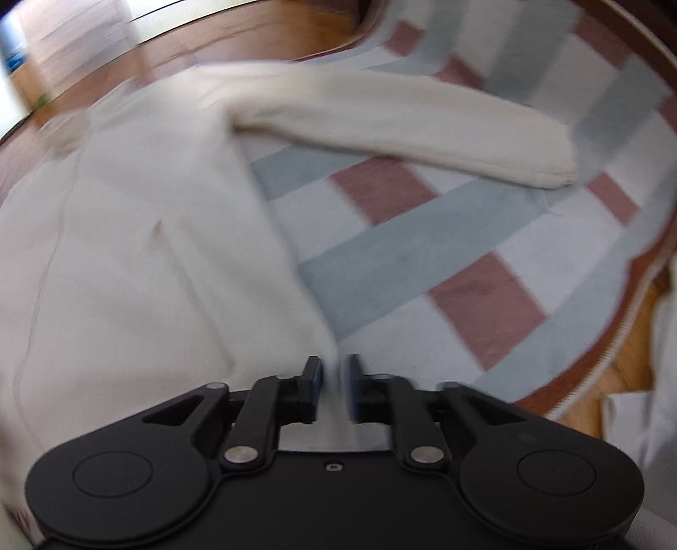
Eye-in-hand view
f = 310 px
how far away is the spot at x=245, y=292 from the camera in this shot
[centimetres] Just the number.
17.2
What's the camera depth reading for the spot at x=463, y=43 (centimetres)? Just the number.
29.5
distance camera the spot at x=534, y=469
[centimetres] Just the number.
4.7
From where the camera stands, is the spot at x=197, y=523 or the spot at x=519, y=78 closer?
spot at x=197, y=523
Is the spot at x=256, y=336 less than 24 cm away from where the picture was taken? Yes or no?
Yes
